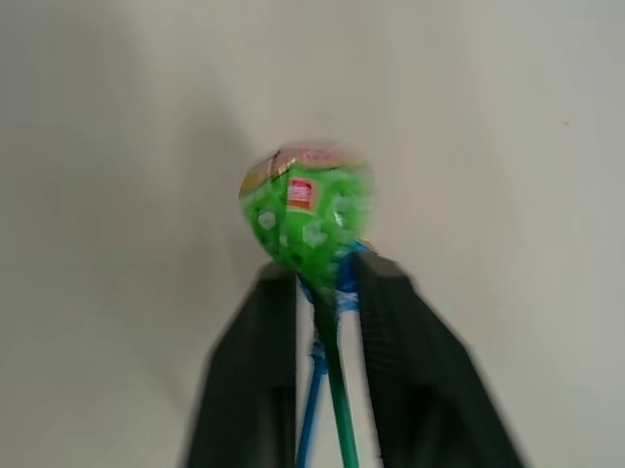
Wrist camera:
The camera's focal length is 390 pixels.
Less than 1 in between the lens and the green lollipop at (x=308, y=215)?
No.
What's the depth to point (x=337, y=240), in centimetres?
~8.6 cm.
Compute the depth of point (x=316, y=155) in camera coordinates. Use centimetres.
~9.1 cm.
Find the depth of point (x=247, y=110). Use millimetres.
~124 mm.
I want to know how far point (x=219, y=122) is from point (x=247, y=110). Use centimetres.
~1.0 cm.
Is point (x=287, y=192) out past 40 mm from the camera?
Yes.
